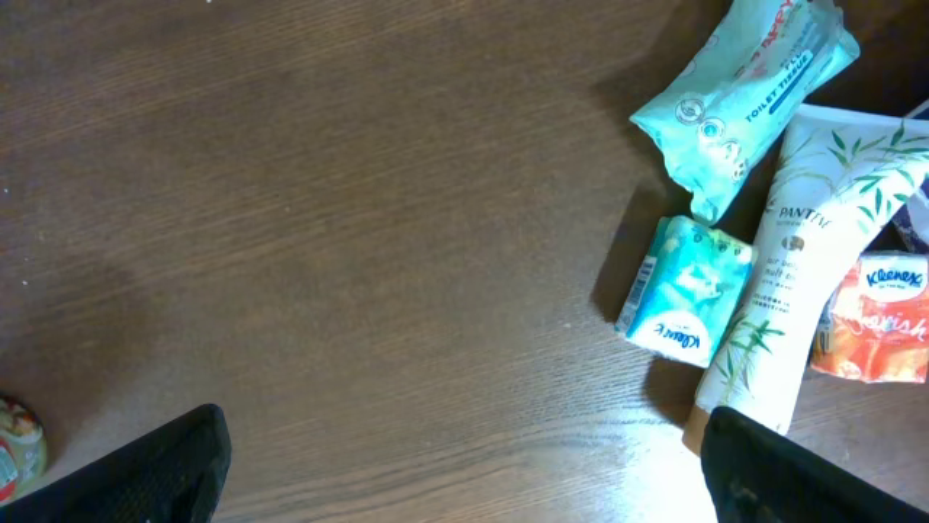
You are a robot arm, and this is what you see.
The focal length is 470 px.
Which side of the teal tissue pack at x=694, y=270, left or right, should a spoon go if it must sit between the teal tissue pack and the tube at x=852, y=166 in the picture? right
If a tracker's offset is estimated x minus true x (rightward positive), and it put the estimate on the teal tissue pack when the truth was the tube, is the offset positive or negative? negative
Printing this photo line by line beginning at the top, would the teal tissue pack start printing earlier than the tube? no
